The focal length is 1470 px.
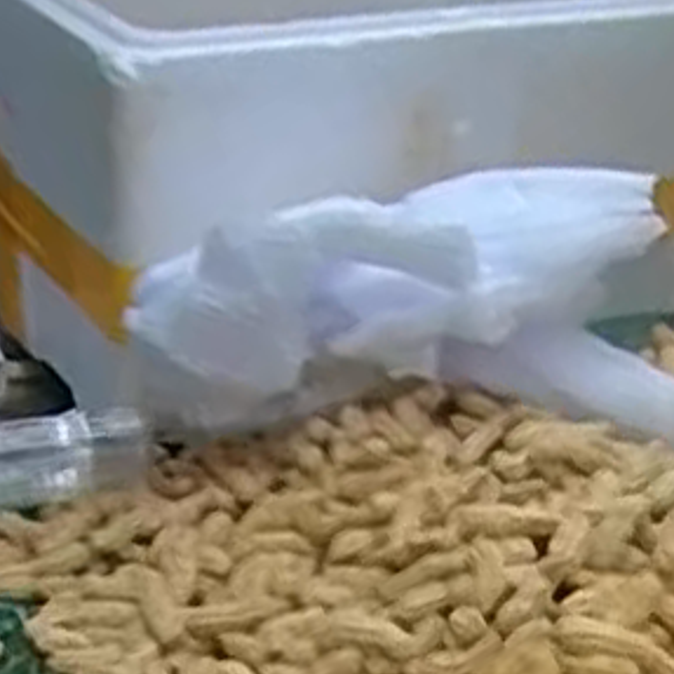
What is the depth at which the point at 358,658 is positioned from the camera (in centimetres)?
70.5

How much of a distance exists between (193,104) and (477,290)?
270mm

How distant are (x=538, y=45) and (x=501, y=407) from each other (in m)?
0.36

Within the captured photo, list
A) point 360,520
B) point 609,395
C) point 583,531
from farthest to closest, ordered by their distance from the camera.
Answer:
point 609,395
point 360,520
point 583,531

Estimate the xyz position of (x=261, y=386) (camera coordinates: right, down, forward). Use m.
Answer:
(-0.046, 0.030, 0.900)

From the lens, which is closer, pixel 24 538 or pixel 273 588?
pixel 273 588

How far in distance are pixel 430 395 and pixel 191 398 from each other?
5.98 inches

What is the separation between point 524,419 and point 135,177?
372mm

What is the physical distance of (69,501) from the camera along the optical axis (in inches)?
36.71

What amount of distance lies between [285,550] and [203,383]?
12.0 centimetres

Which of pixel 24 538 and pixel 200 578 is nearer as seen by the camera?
pixel 200 578

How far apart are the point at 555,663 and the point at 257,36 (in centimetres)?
54.0

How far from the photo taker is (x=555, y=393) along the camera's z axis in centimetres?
91.1

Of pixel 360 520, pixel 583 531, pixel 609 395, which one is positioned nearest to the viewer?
pixel 583 531

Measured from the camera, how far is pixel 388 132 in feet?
3.68

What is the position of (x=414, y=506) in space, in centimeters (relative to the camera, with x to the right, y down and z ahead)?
(4.2, 9.2, 80.2)

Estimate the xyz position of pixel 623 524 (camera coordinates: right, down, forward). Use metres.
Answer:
(0.139, 0.091, 0.710)

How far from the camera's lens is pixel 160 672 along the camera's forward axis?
76.3cm

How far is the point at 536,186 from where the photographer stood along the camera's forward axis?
0.98m

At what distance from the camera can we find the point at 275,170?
1.11 meters

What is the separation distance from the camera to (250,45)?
3.342ft

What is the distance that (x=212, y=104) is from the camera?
1.03 metres
